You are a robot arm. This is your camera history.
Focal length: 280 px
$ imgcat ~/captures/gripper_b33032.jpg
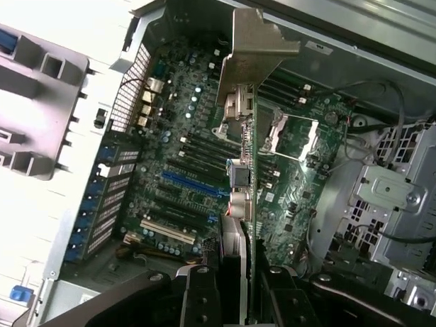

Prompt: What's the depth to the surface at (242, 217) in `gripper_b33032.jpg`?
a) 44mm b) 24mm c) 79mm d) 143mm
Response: d

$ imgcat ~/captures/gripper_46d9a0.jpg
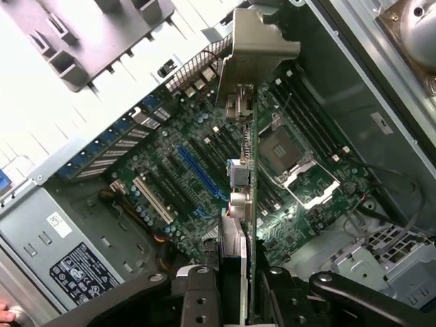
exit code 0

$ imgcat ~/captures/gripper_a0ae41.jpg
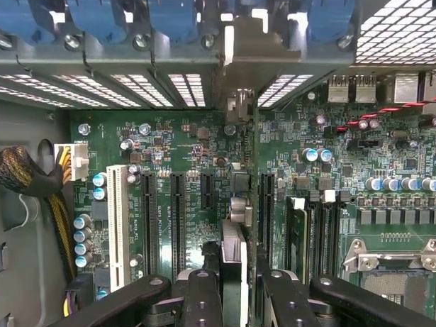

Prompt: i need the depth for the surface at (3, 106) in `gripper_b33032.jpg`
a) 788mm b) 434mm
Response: b

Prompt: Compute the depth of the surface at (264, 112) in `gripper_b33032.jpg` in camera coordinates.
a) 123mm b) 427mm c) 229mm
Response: b

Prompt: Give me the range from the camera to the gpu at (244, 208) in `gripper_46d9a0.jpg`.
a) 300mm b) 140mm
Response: b

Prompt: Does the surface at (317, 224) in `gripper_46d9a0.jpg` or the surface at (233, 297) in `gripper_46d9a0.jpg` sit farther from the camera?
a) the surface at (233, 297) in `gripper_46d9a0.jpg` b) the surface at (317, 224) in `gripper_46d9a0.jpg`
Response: b

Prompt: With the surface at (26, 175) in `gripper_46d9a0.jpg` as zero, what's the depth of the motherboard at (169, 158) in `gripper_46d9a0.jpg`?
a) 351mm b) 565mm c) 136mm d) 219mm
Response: c

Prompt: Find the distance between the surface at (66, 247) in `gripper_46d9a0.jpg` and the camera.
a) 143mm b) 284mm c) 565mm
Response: b

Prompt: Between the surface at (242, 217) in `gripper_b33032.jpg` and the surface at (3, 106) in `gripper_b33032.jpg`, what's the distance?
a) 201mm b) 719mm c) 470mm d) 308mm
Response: c

